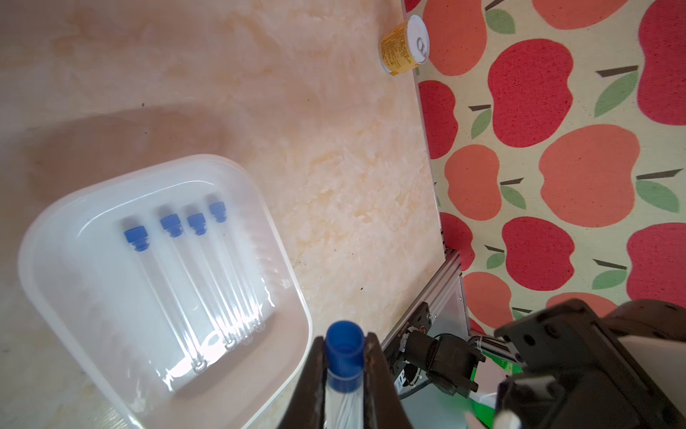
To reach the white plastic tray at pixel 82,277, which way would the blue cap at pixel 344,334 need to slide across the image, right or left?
left
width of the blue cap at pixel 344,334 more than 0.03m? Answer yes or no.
no
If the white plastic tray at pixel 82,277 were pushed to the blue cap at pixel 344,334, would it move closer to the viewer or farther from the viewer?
closer
